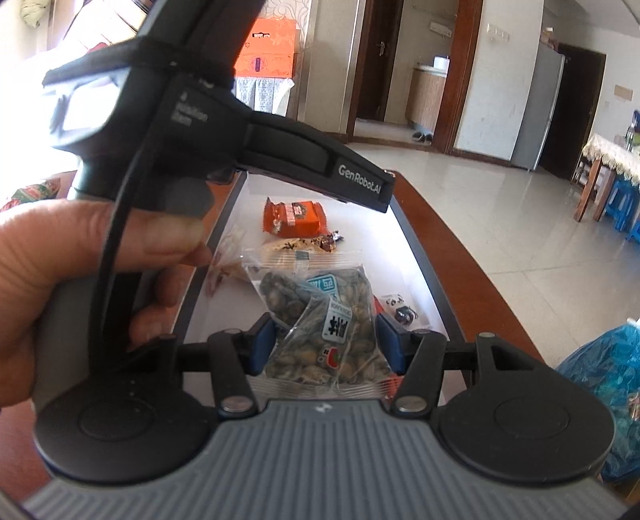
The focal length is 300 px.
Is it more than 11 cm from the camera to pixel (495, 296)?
yep

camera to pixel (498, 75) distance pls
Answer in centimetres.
approximately 209.8 cm

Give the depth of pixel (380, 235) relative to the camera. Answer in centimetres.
approximately 31.9 cm

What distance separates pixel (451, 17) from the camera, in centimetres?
approximately 268.2 cm

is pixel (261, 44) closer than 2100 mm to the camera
yep

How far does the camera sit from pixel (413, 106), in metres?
approximately 3.278 m

